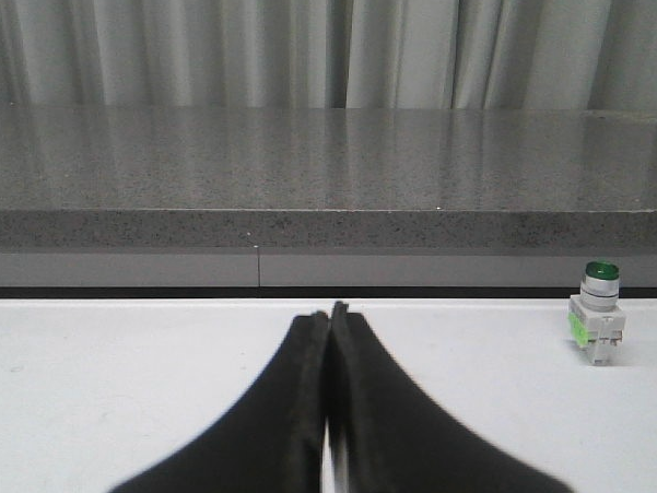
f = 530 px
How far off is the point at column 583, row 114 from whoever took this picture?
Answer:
roughly 100.1 centimeters
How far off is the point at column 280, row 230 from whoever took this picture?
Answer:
roughly 51.8 centimeters
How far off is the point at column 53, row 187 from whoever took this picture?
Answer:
roughly 57.8 centimeters
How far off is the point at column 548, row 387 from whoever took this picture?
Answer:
roughly 42.3 centimeters
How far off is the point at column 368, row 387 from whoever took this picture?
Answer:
roughly 8.5 centimeters
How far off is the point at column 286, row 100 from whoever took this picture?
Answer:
roughly 113.4 centimeters
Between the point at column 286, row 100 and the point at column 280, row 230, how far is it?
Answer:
roughly 68.5 centimeters
